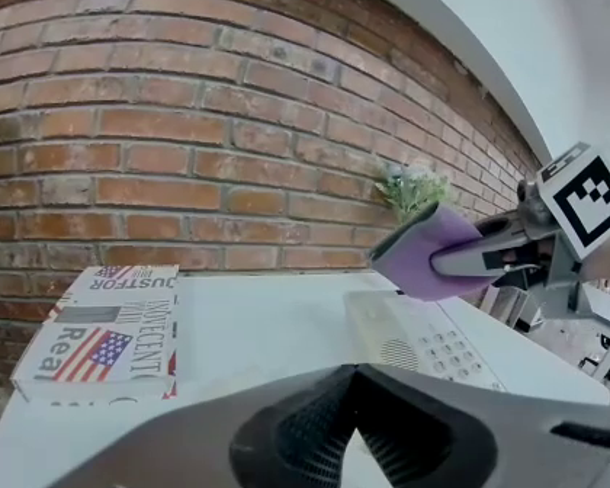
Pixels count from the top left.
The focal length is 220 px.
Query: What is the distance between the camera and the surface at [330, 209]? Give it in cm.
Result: 49.6 cm.
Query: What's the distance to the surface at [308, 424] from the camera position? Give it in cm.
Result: 6.5 cm.
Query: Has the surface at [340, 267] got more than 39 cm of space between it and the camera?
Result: Yes.
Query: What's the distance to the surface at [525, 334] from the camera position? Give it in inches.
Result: 57.1 in.
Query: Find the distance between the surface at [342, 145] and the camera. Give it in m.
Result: 0.461 m.
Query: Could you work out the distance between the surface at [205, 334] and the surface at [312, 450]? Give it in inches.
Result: 10.2 in.
